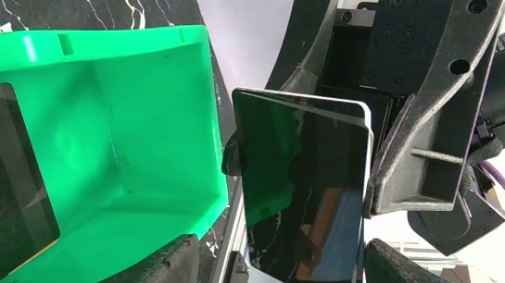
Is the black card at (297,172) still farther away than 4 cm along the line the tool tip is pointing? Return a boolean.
False

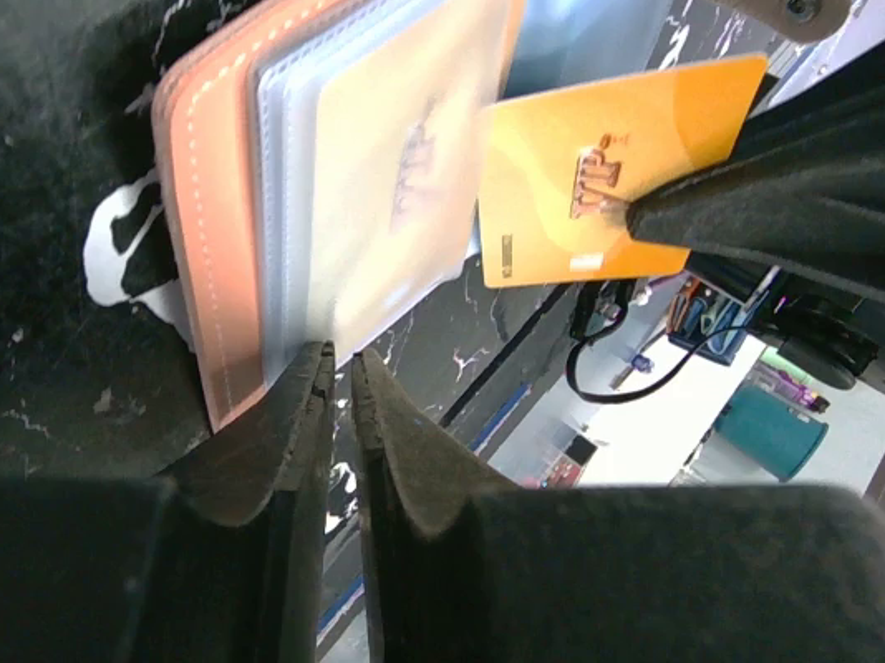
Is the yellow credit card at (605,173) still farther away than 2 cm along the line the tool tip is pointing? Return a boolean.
True

